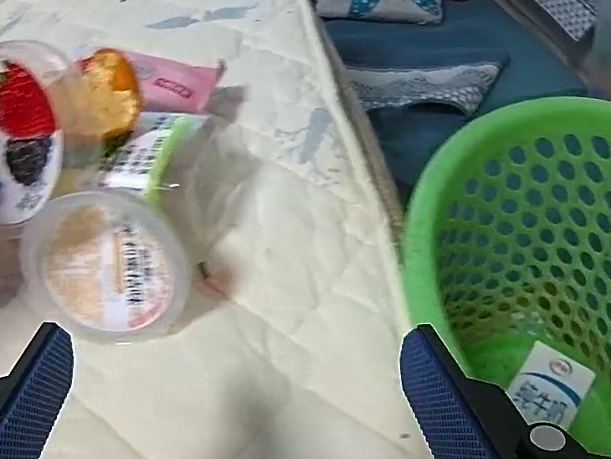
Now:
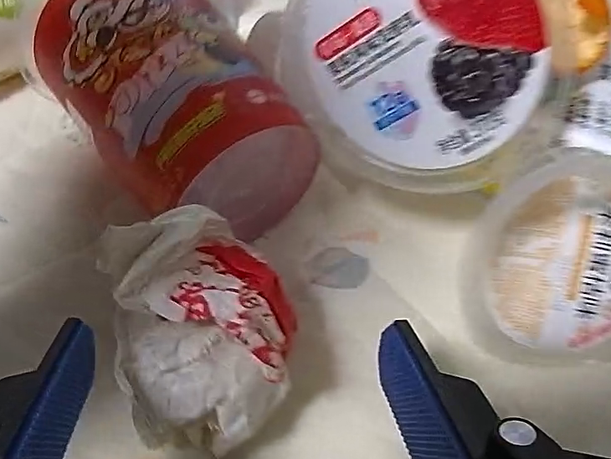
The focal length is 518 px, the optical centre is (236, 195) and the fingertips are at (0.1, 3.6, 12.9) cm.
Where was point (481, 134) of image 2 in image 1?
[36, 194]
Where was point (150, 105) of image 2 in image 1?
out of view
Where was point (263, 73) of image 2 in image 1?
out of view
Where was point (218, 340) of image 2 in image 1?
out of view
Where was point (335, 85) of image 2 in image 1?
out of view
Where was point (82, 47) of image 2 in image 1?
out of view
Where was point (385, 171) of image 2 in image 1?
out of view
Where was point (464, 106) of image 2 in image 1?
[24, 179]
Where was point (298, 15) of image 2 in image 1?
out of view
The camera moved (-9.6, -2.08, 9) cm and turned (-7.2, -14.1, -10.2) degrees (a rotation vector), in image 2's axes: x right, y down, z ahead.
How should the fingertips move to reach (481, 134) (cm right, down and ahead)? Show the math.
Same point in image 1: (36, 194)
Lens distortion: too large to triangulate
Depth by eye ≈ 13.0 cm
Right of the camera ≈ 6.7 cm
Down from the camera ≈ -1.7 cm
From the fingertips = (right, down, depth) - fingertips = (6.7, -1.7, 13.0) - (0.1, 3.6, 12.9) = (6.6, -5.3, 0.1) cm
Between the fingers? no
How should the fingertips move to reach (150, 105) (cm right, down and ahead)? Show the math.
Same point in image 1: out of view, so can't triangulate
Depth by eye ≈ 14.7 cm
Right of the camera = (x - centre x) * depth / focal length = (150 - 236) * 14.7 / 518 = -2.4 cm
Down from the camera = (y - centre y) * depth / focal length = (105 - 195) * 14.7 / 518 = -2.6 cm
From the fingertips = (right, down, depth) - fingertips = (-2.4, -2.6, 14.7) - (0.1, 3.6, 12.9) = (-2.5, -6.2, 1.8) cm
Between the fingers? no
